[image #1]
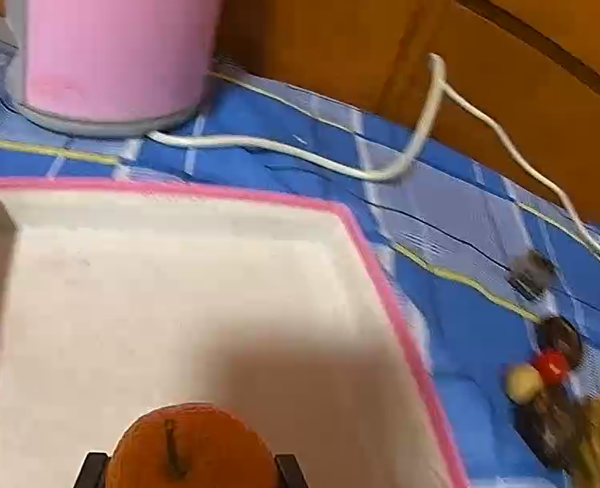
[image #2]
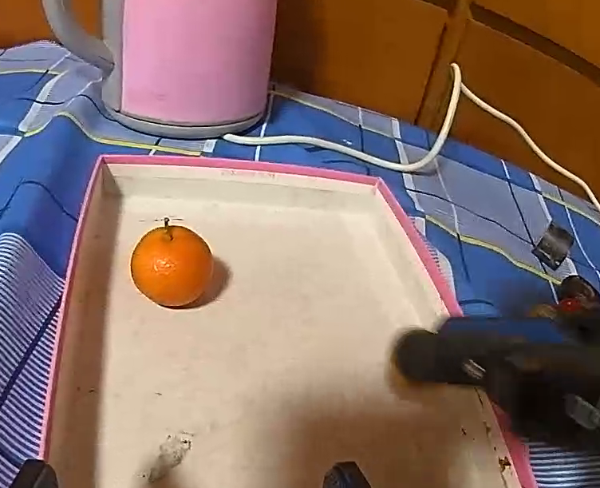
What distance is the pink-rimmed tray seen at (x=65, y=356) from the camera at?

Maybe 17.1 centimeters.

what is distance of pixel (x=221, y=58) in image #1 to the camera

Approximately 46.1 centimeters.

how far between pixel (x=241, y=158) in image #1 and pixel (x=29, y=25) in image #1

Roughly 16.0 centimeters.

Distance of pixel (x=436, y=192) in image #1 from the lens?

Maybe 41.4 centimeters.

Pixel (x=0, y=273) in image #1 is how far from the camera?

I'd estimate 19.0 centimeters.

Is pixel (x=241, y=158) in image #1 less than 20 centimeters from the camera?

no

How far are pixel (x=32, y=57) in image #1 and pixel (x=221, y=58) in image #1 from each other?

23.1 centimeters

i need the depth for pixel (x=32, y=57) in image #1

Roughly 25.6 centimeters.

